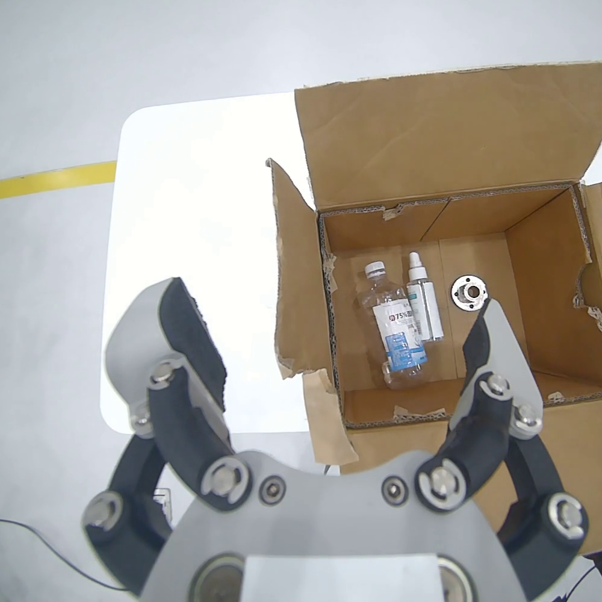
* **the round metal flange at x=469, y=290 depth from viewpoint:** 17.9in.
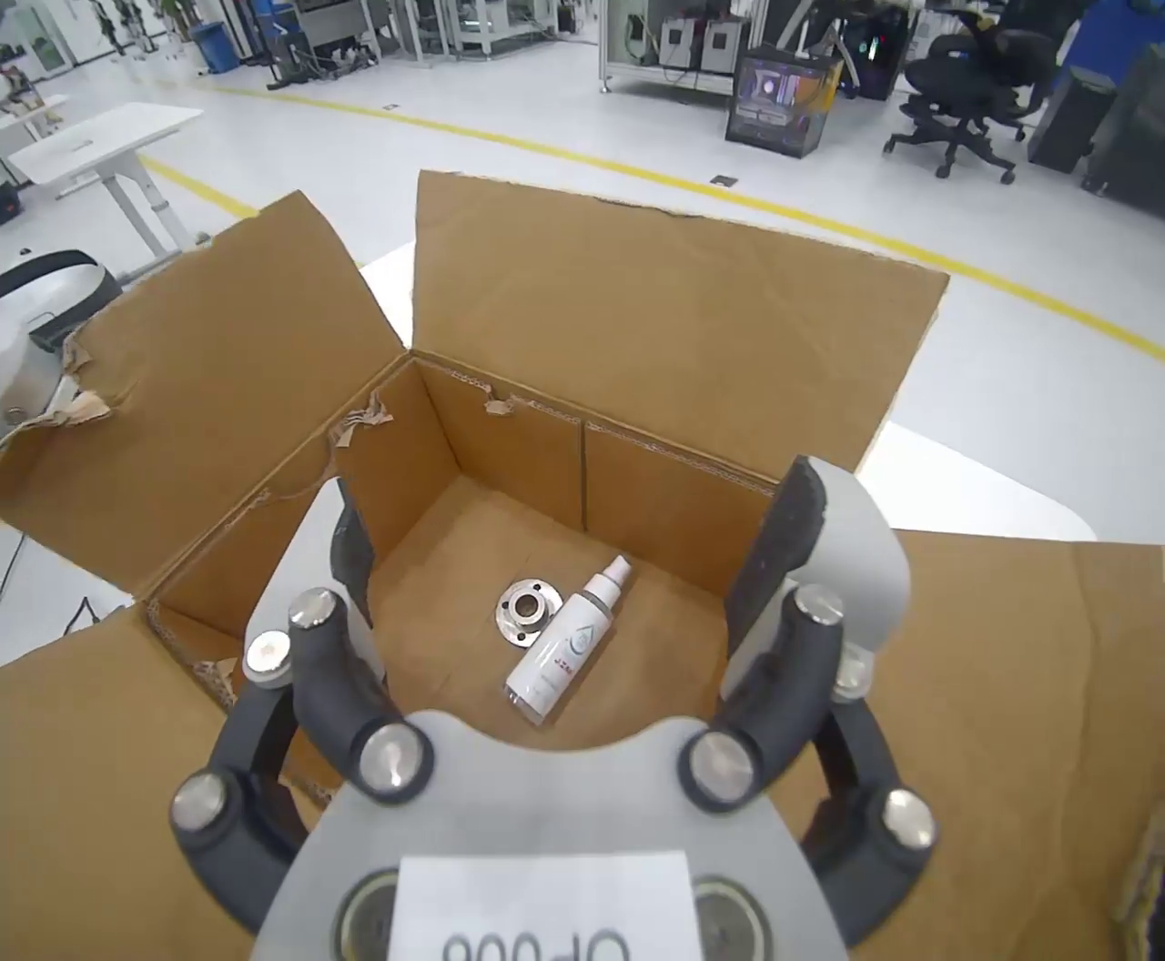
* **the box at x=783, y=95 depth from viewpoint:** 81.9in.
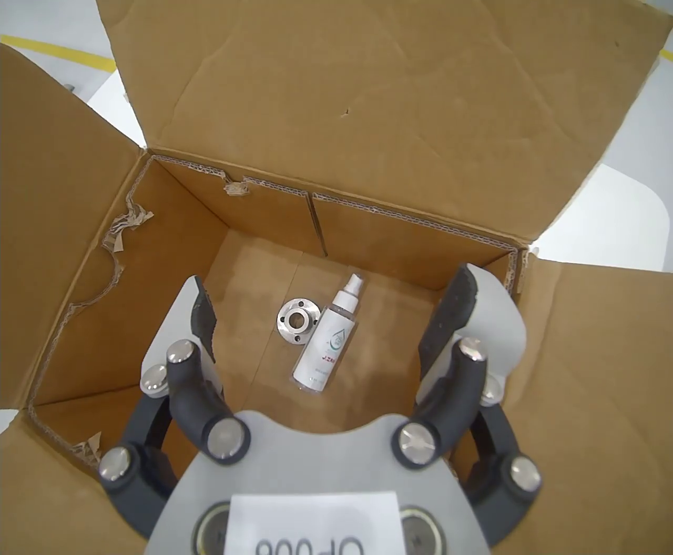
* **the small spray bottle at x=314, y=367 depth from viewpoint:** 10.1in.
